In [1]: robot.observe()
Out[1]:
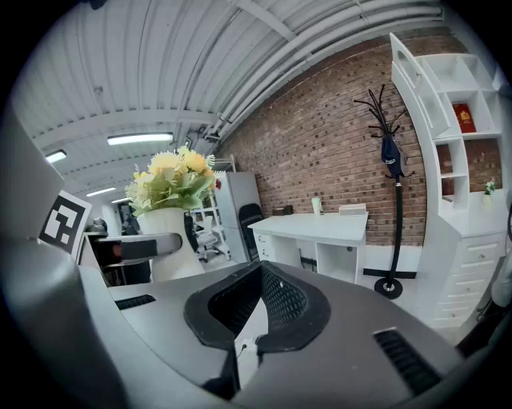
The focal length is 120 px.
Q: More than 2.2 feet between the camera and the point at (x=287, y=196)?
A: Yes
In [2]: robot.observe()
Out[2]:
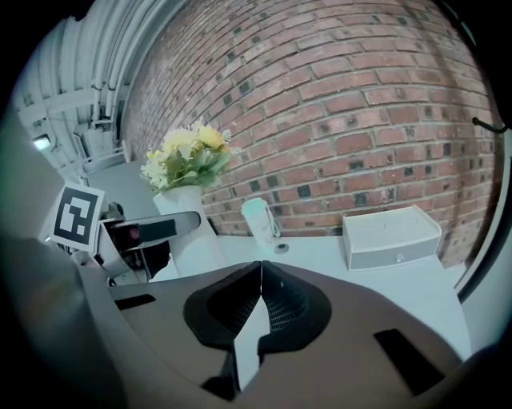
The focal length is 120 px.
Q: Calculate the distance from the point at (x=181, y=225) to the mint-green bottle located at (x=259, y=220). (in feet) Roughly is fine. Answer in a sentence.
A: The segment joining the point at (x=181, y=225) and the mint-green bottle located at (x=259, y=220) has a length of 1 foot.
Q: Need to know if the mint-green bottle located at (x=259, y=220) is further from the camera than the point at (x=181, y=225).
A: Yes
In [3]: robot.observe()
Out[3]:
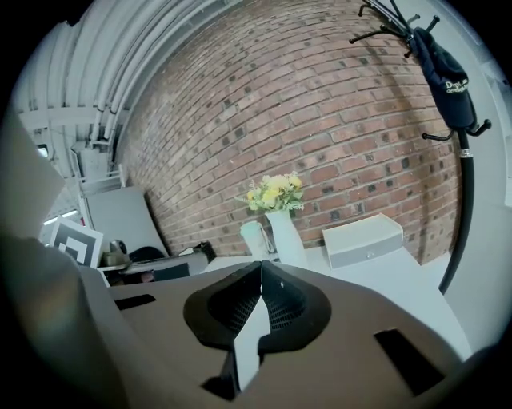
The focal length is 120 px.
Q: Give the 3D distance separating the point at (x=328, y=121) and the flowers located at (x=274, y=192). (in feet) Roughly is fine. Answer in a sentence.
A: Between the point at (x=328, y=121) and the flowers located at (x=274, y=192), the distance is 1 foot.
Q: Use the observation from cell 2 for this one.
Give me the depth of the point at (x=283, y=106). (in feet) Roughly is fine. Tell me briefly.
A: The point at (x=283, y=106) is at a depth of 1 foot.
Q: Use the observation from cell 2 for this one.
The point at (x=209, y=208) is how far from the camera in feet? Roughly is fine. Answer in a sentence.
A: The point at (x=209, y=208) appears at a camera distance of 2 feet.
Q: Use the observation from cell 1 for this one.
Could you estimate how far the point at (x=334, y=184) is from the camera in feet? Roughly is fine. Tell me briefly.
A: The point at (x=334, y=184) is at a depth of 4 feet.
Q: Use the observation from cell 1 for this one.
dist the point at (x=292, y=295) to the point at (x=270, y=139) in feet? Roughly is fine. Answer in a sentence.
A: The vector from the point at (x=292, y=295) to the point at (x=270, y=139) has a length of 6 feet.
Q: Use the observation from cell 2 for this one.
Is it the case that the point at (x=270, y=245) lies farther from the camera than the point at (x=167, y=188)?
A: Yes
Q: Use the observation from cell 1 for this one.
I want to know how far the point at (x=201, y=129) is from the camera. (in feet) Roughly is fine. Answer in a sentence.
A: The distance between the lens and the point at (x=201, y=129) is 8 feet.
